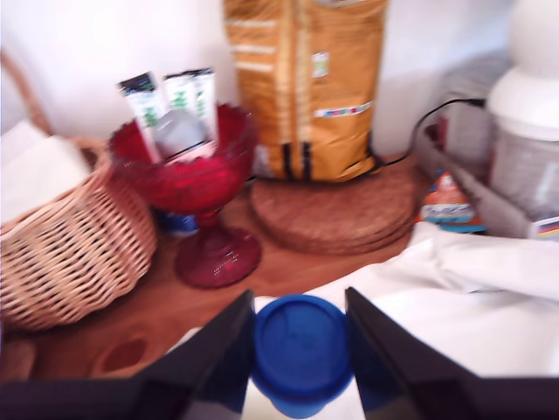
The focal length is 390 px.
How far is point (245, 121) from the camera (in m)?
0.411
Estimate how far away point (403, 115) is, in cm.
59.1
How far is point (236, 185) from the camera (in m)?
0.390
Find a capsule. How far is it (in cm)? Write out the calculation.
Location: (299, 351)
Edge pixels: (255, 357), (349, 357)
Size in the image = 349 − 255 = 94 px
Real size ≈ 2.8 cm
Distance = focal length × real size / size in the image = 390 × 2.8 / 94 = 11.6 cm
